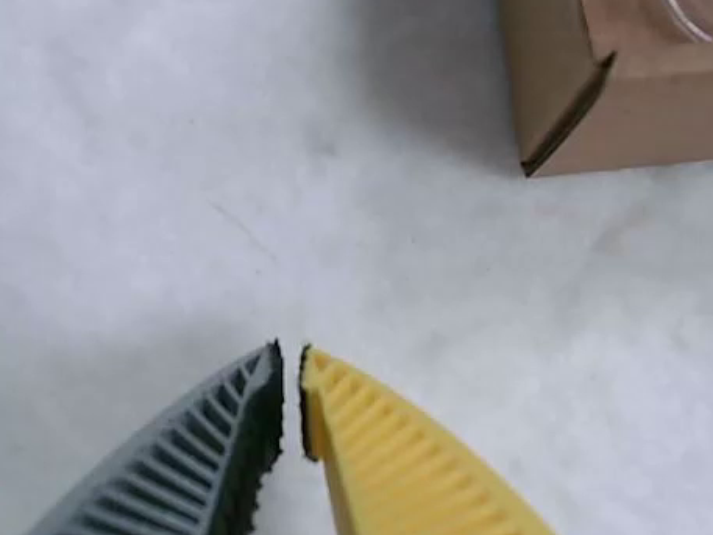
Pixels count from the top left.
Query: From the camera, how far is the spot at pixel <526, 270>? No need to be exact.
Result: 18 centimetres.
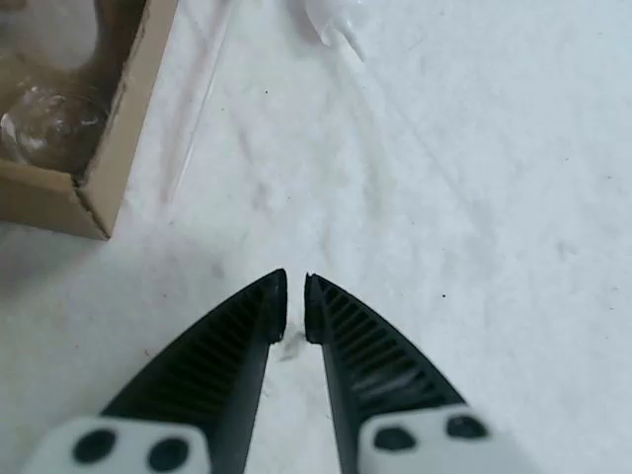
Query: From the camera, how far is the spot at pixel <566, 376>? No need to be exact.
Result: 22 centimetres.
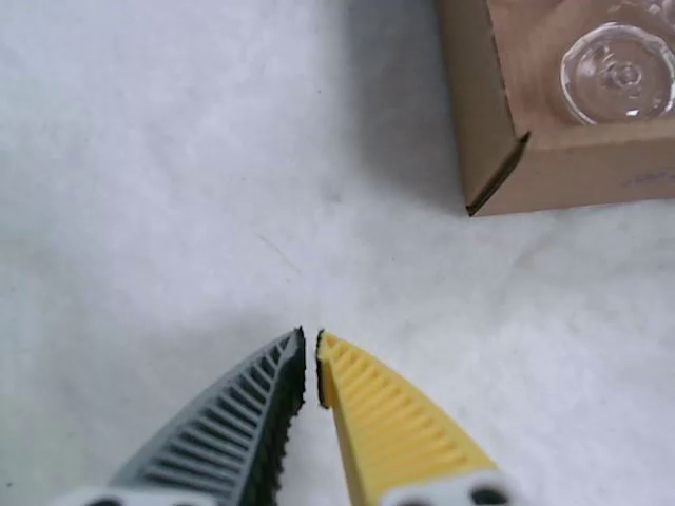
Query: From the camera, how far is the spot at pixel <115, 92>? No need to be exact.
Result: 21 centimetres.
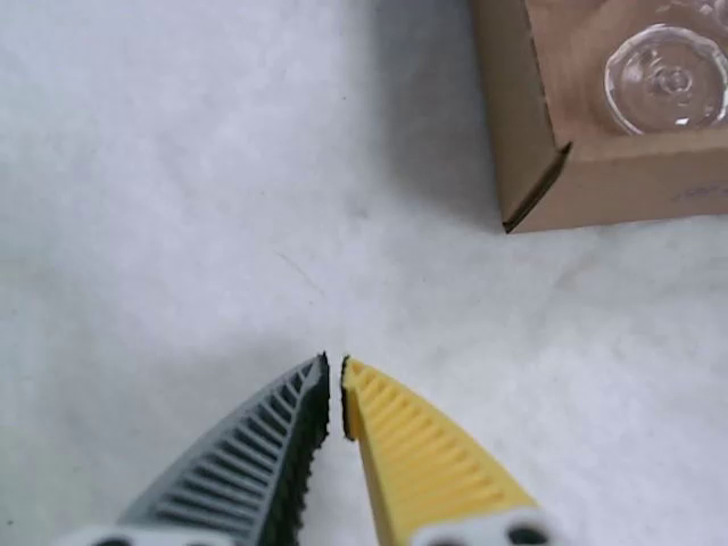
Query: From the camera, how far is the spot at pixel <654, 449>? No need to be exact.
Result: 17 centimetres.
